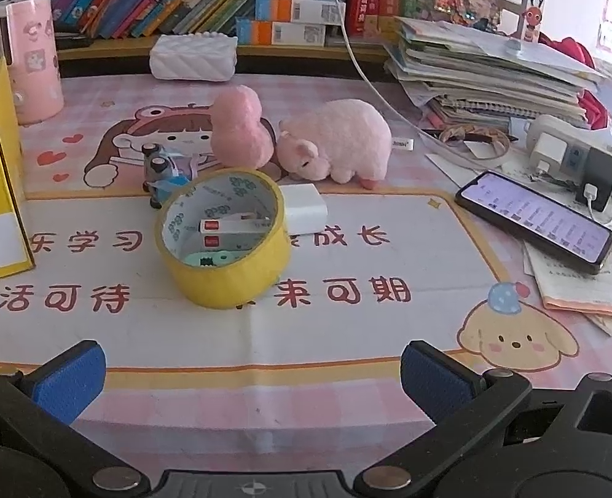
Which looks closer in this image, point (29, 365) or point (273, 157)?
point (29, 365)

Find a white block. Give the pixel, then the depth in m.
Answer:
[306, 207], 0.354 m

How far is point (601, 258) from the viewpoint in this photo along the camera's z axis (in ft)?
1.126

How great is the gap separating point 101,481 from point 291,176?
1.293 feet

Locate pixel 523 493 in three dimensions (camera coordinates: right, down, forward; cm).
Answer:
(3.1, 3.4, 5.2)

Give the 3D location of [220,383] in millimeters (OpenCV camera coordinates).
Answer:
(-47, 76, 249)

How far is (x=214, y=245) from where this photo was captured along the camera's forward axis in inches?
12.32

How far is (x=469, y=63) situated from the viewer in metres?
0.519

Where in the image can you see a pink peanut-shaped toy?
[241,126]

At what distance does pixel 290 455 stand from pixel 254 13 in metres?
0.685

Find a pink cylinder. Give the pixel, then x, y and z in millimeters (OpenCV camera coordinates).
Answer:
[28,58], at (-325, -228, 440)

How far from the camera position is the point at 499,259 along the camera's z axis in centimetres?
36.7

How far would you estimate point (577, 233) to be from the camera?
0.374 meters

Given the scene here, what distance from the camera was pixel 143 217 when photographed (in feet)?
1.183

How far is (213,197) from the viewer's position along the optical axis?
1.040 feet

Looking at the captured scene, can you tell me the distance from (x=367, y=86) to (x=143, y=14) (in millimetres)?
395

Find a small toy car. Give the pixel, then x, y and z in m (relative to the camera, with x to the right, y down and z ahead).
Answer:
(157, 169), at (-0.118, -0.064, 0.349)

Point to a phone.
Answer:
[535,221]

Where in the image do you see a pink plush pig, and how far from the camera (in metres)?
(338,141), 0.393 metres

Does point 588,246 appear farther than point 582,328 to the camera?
Yes

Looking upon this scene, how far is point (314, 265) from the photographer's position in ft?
1.106

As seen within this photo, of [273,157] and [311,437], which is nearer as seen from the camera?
[311,437]

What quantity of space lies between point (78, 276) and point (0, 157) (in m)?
0.103
